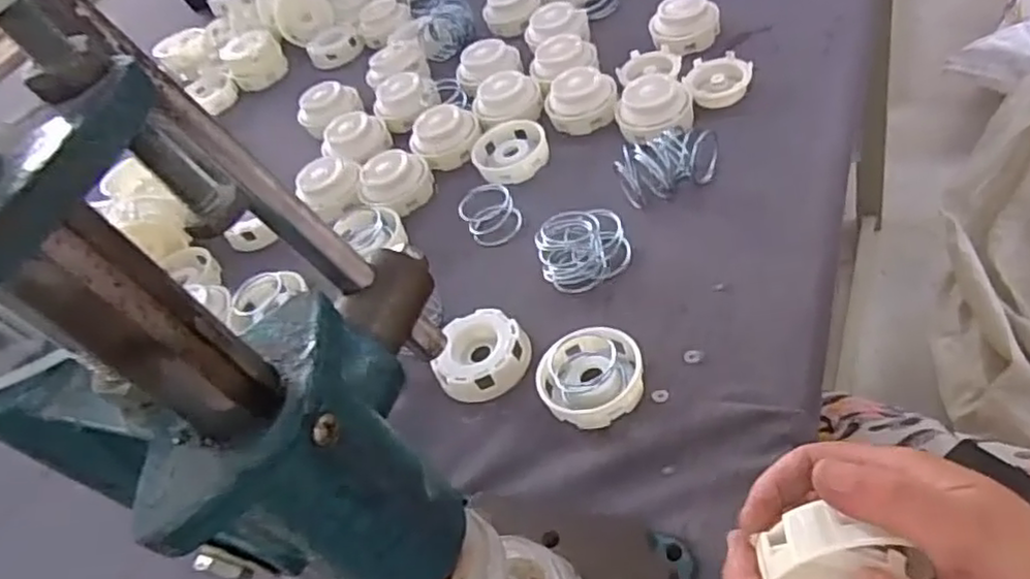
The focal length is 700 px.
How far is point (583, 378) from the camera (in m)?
0.432
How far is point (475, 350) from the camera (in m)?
0.463
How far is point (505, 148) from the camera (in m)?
0.610
